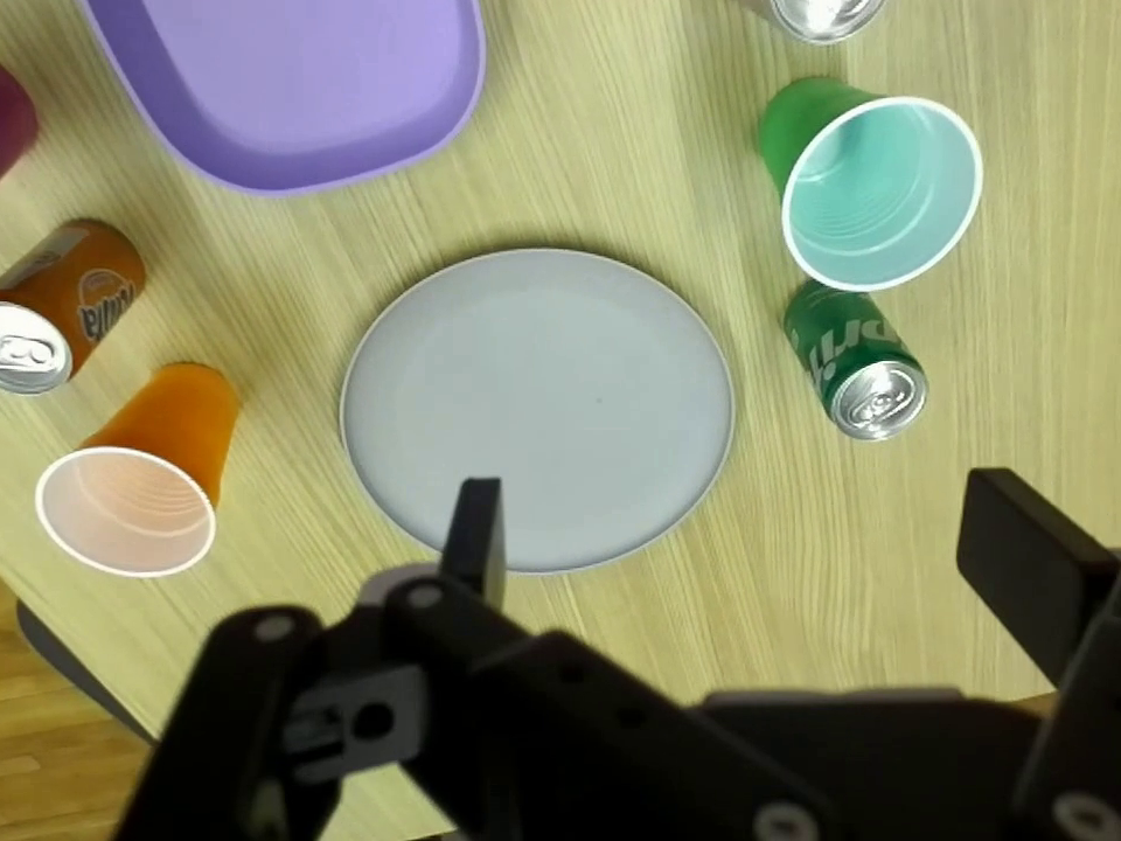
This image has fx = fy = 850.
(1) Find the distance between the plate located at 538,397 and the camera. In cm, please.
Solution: Close to 57.7 centimeters.
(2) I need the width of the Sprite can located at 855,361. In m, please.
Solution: That'd be about 0.054 meters.
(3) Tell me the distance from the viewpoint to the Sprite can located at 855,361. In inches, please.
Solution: About 18.3 inches.
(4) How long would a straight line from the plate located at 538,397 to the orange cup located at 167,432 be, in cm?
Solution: roughly 22.8 centimeters
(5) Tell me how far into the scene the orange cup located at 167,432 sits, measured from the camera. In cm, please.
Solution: 47.2 centimeters or so.
